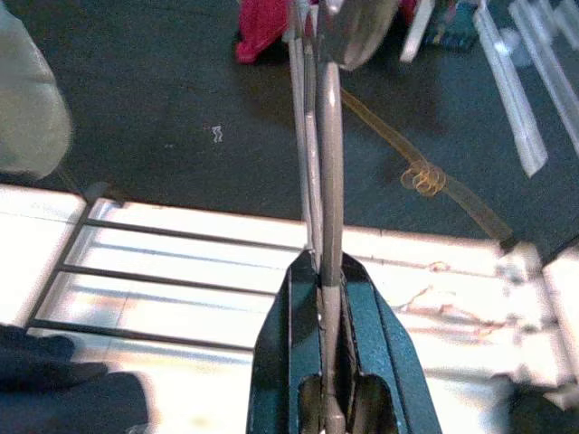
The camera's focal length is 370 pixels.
- what's the gap in depth from the surface at column 530, row 271 to the surface at column 535, row 156
Answer in centimetres.
- The surface at column 535, row 156 sits 21.2cm further back.
- What depth would a depth sensor at the camera report for the surface at column 218, row 280, in centimetres?
- I'd estimate 83.6cm.
- Judge whether the surface at column 170, row 212 lies more than 200cm away from the camera. Write 1 for yes and 0 for no.
- 0
